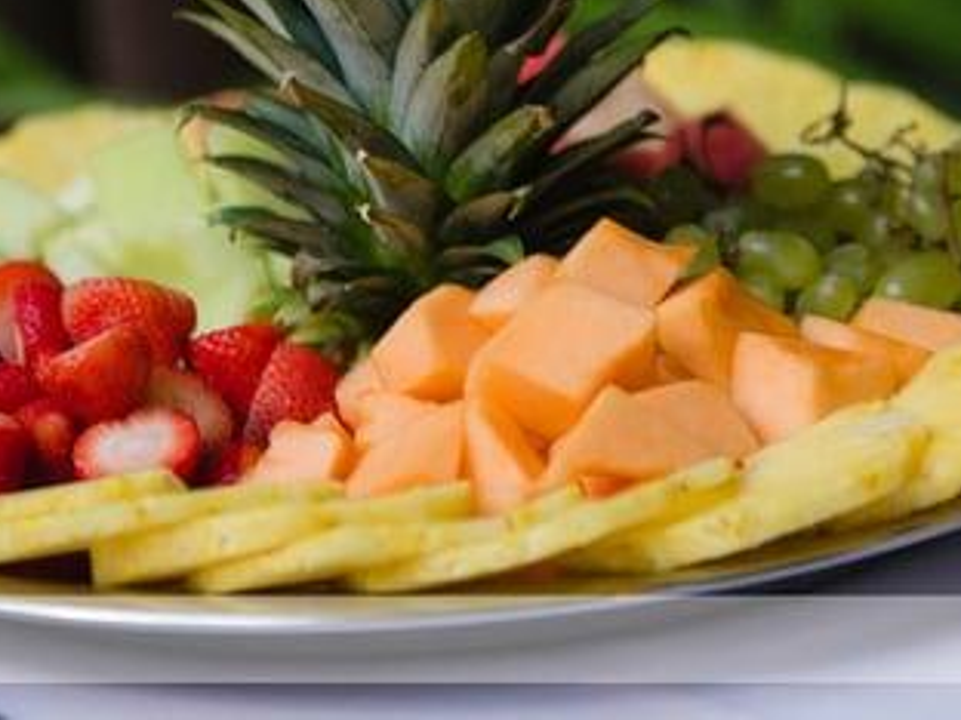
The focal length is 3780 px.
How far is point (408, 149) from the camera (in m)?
1.055
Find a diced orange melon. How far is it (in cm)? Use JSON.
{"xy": [562, 355], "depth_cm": 95.5}
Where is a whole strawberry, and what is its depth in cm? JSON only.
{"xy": [130, 312], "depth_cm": 103.2}
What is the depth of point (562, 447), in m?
0.939
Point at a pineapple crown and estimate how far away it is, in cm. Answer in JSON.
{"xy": [426, 38], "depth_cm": 103.0}
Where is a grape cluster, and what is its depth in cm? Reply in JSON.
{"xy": [863, 232], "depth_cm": 109.1}
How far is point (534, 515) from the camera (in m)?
0.920
